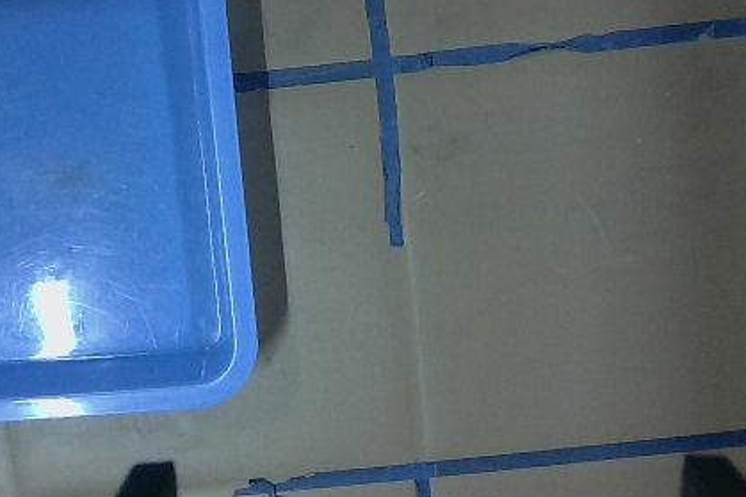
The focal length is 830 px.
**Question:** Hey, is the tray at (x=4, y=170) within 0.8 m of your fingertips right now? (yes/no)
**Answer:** yes

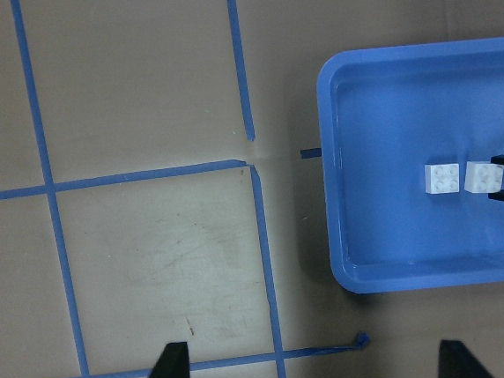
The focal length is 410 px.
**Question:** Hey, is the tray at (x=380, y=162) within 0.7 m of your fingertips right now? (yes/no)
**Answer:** yes

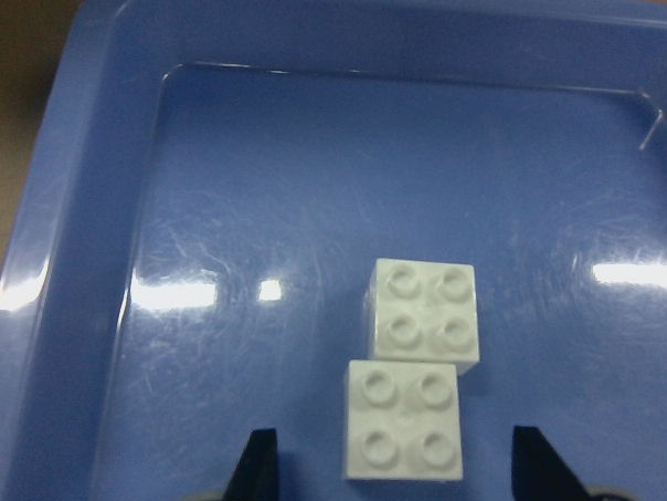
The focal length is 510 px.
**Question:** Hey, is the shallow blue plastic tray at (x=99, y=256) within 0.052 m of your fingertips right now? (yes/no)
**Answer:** no

